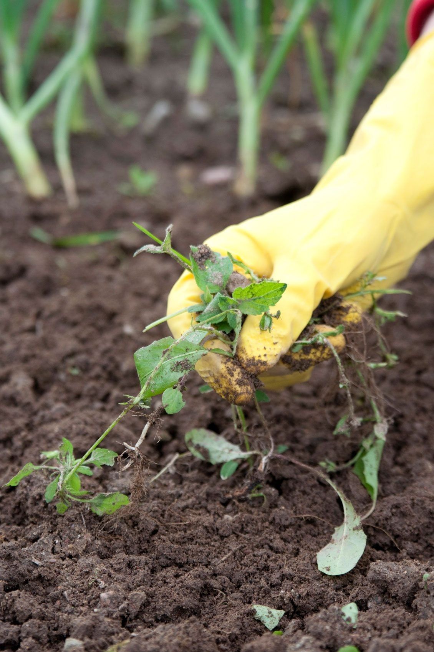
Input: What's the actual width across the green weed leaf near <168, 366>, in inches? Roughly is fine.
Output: About 1 in across.
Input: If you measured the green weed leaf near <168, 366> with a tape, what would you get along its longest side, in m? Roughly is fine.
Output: close to 0.04 m
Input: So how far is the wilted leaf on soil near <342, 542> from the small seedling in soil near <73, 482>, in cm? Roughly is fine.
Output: That's roughly 15 cm.
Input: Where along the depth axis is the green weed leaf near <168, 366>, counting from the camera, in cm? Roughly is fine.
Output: It's 50 cm away.
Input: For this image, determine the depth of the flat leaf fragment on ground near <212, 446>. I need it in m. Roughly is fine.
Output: It's roughly 0.58 m from the lens.
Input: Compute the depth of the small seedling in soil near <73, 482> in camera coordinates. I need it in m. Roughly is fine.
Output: Maybe 0.52 m.
